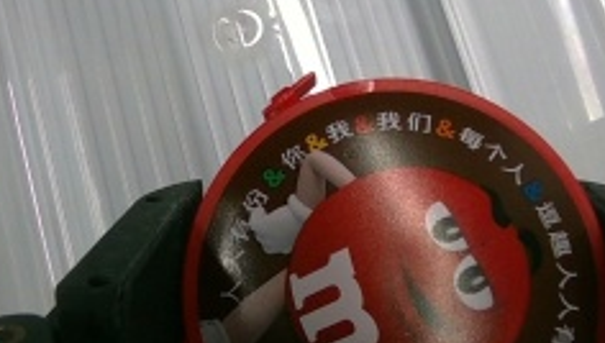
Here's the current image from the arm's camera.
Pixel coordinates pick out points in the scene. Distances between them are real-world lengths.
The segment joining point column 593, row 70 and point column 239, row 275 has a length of 17.1 cm.
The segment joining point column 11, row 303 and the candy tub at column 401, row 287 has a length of 14.1 cm.
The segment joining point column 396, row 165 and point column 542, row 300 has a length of 3.0 cm.
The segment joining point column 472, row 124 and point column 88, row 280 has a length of 5.8 cm.
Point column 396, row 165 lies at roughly 8.4 cm from the camera.
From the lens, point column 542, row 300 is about 8.0 cm away.
